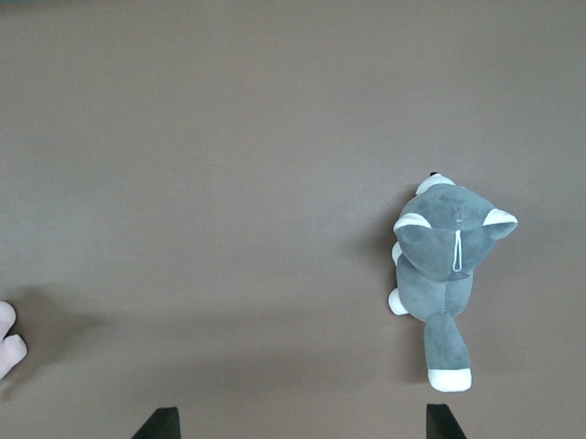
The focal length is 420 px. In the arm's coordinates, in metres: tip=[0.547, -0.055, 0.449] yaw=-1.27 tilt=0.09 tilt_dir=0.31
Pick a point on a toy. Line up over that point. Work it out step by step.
Toy: pixel (449, 226)
Where the gripper would land: (321, 293)
Gap right in the image ≈ 0.147 m
Gap up in the image ≈ 0.088 m
Image right, in the arm's axes = (cos(yaw), sin(yaw)) = (cos(-1.27), sin(-1.27)) = (0.296, -0.955)
Image up, in the arm's axes = (-sin(yaw), cos(yaw)) = (0.955, 0.296)
Move = gap right · image right + gap up · image up = 0.147 · (0.296, -0.955) + 0.088 · (0.955, 0.296) = (0.128, -0.114) m
Target = tip + move = (0.547, -0.055) + (0.128, -0.114) = (0.675, -0.169) m
Length of the move = √(0.128² + (-0.114)²) = 0.171 m
Lined up before the move (within 0.02 m)? 0.171 ≥ 0.02, so no
